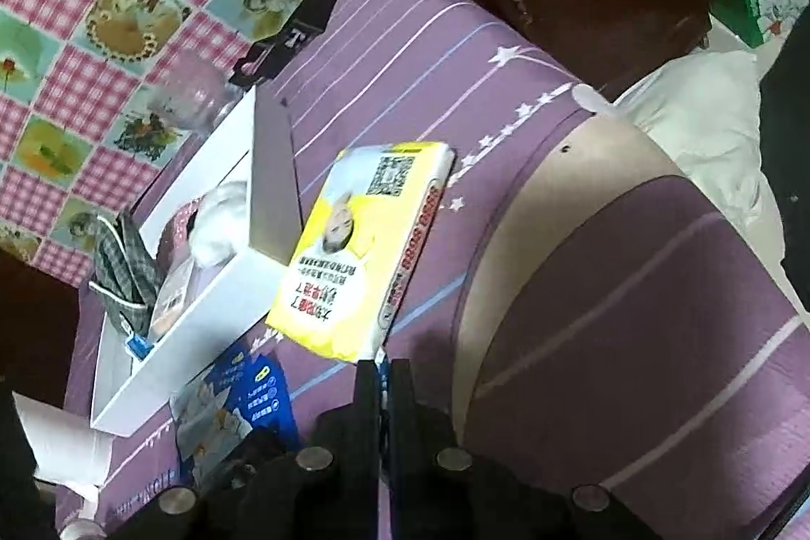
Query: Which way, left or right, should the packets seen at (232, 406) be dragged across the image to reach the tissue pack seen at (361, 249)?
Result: right
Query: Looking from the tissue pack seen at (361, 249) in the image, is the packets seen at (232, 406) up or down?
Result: down
